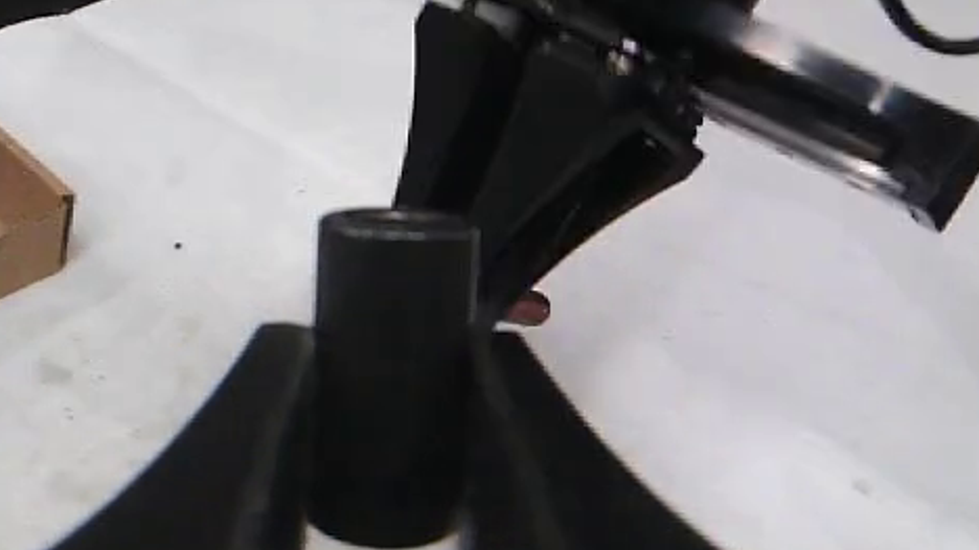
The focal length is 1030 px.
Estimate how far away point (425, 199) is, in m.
0.226
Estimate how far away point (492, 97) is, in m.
0.227
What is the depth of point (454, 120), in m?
0.224
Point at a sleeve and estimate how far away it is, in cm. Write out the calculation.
Location: (398, 341)
Opposite edges: (386, 549), (400, 210)
Apparent span = sqrt((400 - 386)^2 + (549 - 210)^2) = 339 px
True span: about 3.6 cm
Depth = focal length * true span / apparent span = 1030 * 3.6 / 339 = 10.9 cm
